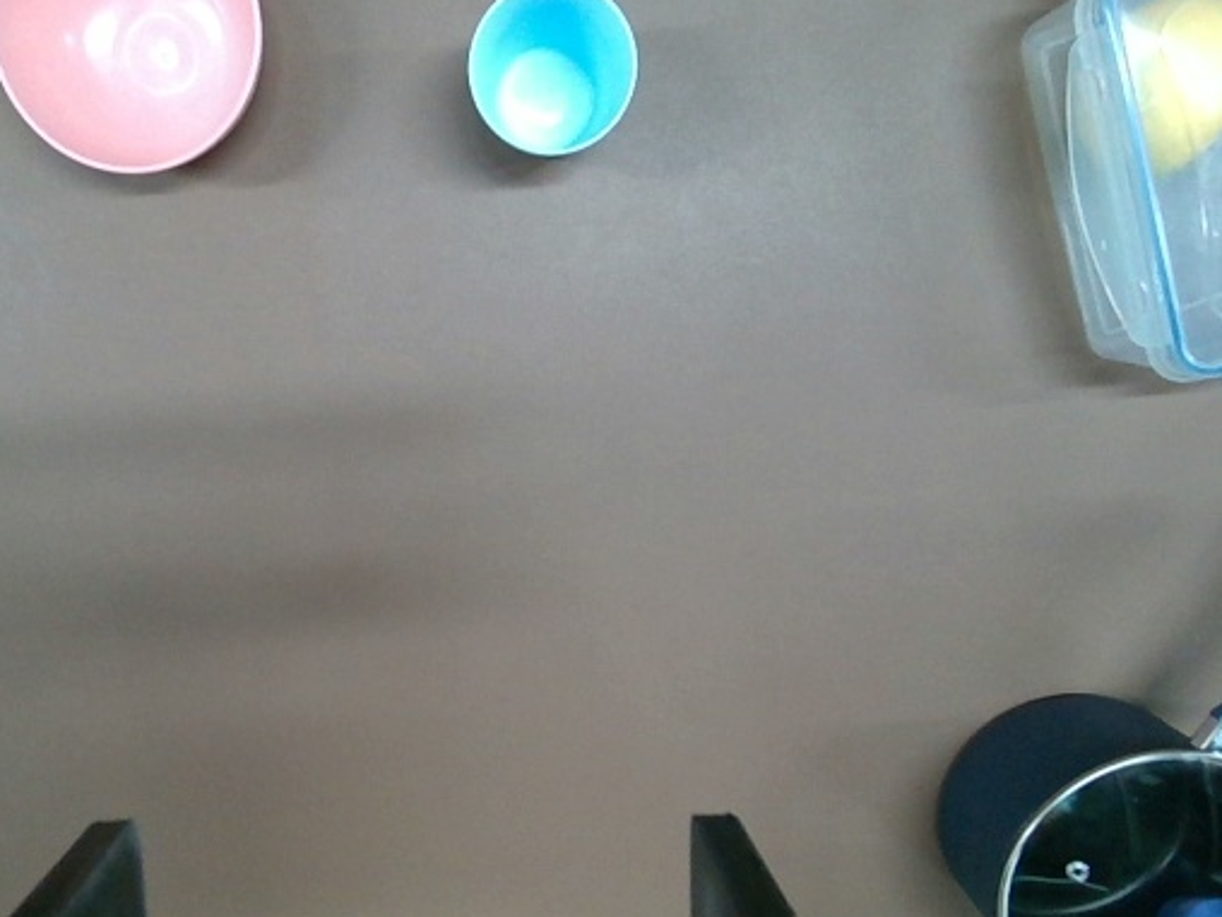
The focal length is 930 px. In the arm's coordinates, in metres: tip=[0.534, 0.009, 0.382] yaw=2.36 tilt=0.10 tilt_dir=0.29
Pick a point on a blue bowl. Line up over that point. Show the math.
Blue bowl: pixel (554, 46)
Going straight down, the gripper lands at: (488, 457)
Gap right in the image ≈ 0.035 m
Gap up in the image ≈ 0.220 m
Image right, in the arm's axes = (cos(yaw), sin(yaw)) = (cos(2.36), sin(2.36)) = (-0.710, 0.704)
Image up, in the arm's axes = (-sin(yaw), cos(yaw)) = (-0.704, -0.710)
Move = gap right * image right + gap up * image up = 0.035 * (-0.710, 0.704) + 0.220 * (-0.704, -0.710) = (-0.180, -0.132) m
Goal = tip + move = (0.534, 0.009) + (-0.180, -0.132) = (0.354, -0.123) m
Distance to move = sqrt((-0.180)^2 + (-0.132)^2) = 0.223 m
Already lined up (within 0.02 m)? 0.223 >= 0.02, so no
